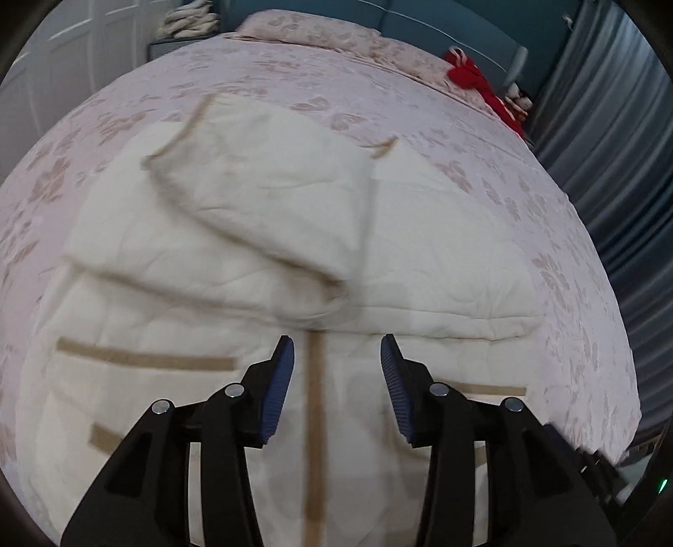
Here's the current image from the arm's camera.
(1) Need depth of the point at (467,75) from the camera.
Solution: 91.5 centimetres.
(2) Need depth of the large cream padded jacket near (261,261) from the camera.
Solution: 16.6 centimetres.
(3) Need depth of the point at (428,146) from the camera.
Solution: 46.3 centimetres.
(4) Need depth of the point at (312,480) from the camera.
Solution: 12.3 centimetres.
(5) Need depth of the point at (460,181) from the camera.
Solution: 41.8 centimetres.
(6) Need depth of the point at (427,449) from the camera.
Solution: 14.6 centimetres.
